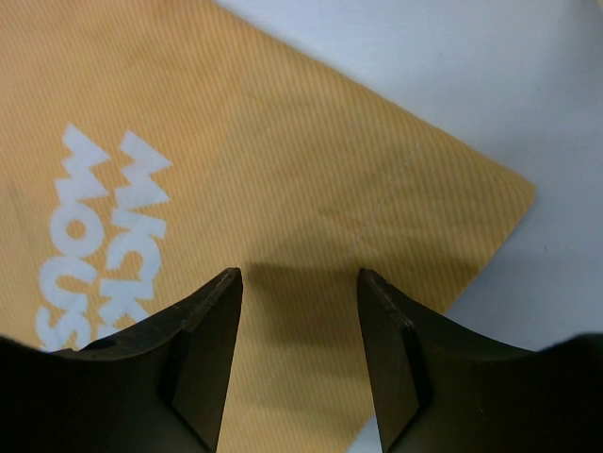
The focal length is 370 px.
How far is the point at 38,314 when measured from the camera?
0.190m

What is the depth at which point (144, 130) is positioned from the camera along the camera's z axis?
0.540 ft

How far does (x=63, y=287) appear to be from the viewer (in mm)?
184

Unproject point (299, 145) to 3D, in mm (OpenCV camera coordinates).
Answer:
(0, -32, 148)

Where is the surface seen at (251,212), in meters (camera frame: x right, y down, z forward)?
(-0.020, -0.005, 0.157)

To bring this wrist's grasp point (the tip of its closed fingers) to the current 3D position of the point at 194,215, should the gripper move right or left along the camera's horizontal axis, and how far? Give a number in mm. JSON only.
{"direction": "left", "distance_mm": 46}

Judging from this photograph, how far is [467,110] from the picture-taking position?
132 millimetres

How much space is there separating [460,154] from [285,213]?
0.070 m

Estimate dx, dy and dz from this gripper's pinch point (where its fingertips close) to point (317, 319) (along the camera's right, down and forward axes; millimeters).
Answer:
(8, 18, 5)

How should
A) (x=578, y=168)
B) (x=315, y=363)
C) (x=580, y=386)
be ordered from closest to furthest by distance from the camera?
(x=580, y=386) → (x=578, y=168) → (x=315, y=363)

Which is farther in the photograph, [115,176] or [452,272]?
[115,176]

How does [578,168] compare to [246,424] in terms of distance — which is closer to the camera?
[578,168]

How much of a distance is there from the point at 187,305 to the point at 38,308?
137 millimetres

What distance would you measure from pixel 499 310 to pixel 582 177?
0.178ft

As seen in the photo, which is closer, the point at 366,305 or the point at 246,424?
the point at 366,305

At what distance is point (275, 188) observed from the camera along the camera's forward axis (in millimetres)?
153

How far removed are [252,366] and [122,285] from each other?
7.3cm

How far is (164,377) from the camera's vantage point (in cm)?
7.0

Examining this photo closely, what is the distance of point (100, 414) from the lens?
0.054 m

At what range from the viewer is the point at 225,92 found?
15.3 cm

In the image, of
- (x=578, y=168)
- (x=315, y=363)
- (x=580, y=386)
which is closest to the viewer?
(x=580, y=386)

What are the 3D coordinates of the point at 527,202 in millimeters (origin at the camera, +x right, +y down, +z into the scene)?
(81, -8, 131)

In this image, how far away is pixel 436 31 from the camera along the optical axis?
13.2cm

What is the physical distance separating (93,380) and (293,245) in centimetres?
10.9

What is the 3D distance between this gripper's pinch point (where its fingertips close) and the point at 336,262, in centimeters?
1.6

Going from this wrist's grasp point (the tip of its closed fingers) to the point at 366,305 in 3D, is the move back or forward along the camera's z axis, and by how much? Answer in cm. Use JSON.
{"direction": "back", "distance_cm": 2.0}

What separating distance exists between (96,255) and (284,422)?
0.384 ft
